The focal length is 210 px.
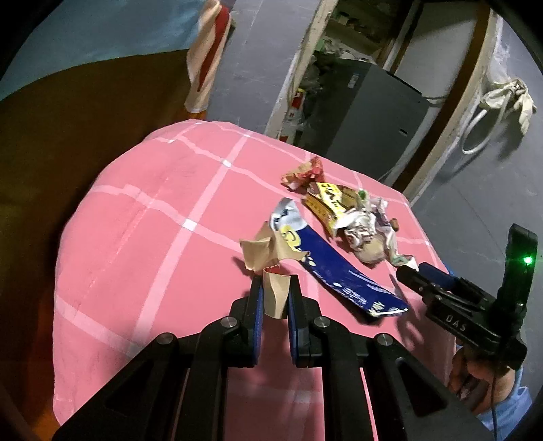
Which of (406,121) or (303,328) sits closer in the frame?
(303,328)

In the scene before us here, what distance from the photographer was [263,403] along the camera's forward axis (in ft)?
0.30

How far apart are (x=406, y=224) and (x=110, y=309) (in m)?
0.38

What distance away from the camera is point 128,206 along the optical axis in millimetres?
134

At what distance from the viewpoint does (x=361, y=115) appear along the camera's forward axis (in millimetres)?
902

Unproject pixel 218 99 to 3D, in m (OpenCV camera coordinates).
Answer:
(-0.175, -0.413, 0.555)

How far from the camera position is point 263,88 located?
54.4 cm

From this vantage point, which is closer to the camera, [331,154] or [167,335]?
[167,335]

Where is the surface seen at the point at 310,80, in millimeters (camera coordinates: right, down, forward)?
(283, -1123, 1268)

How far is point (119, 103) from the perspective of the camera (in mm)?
142

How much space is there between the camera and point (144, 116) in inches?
8.51

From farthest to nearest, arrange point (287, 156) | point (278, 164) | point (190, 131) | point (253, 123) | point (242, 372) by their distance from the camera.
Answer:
point (253, 123) > point (287, 156) > point (278, 164) > point (190, 131) > point (242, 372)

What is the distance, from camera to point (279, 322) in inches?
5.12

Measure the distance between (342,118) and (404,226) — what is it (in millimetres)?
874

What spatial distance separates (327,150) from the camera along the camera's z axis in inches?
42.32

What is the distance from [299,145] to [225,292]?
5.086 ft

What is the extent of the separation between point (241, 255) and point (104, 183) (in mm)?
148
